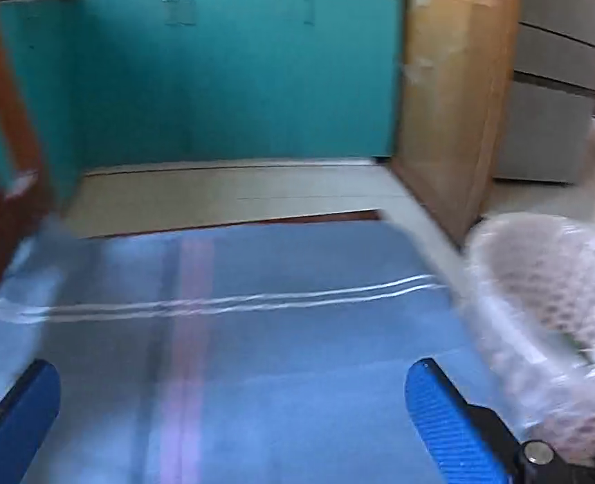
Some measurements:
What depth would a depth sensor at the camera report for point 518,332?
28.0 cm.

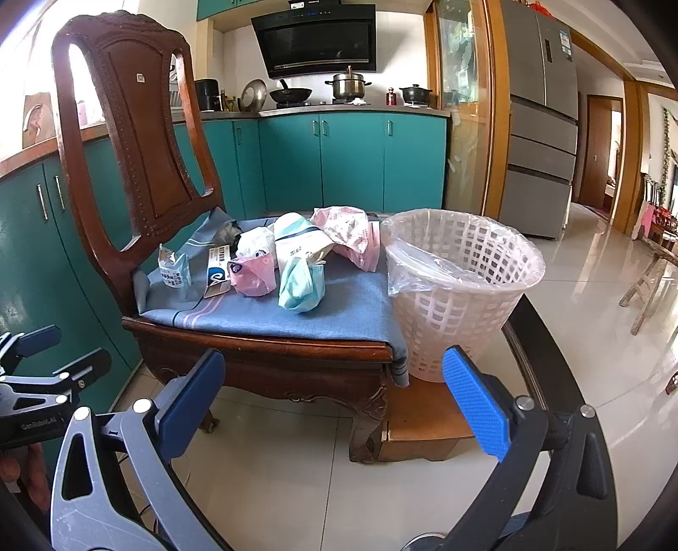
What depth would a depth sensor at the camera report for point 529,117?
108.6 cm.

